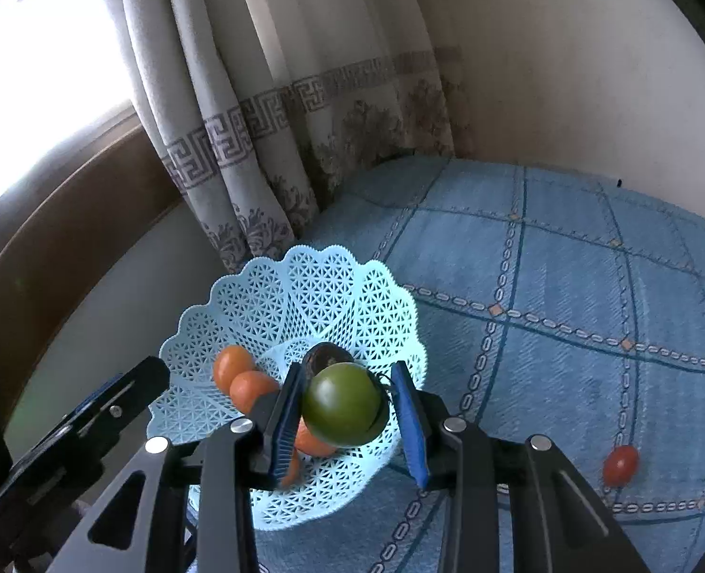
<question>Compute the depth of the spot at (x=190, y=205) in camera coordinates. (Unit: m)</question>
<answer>0.250 meters</answer>
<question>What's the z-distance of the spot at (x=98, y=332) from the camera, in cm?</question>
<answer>23.6 centimeters</answer>
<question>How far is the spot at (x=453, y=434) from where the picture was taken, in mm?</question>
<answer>70 millimeters</answer>
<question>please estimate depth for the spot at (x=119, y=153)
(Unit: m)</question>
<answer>0.216 meters</answer>
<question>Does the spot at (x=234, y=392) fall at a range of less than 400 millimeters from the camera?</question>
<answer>yes</answer>
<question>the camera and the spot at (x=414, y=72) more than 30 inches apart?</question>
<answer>no</answer>
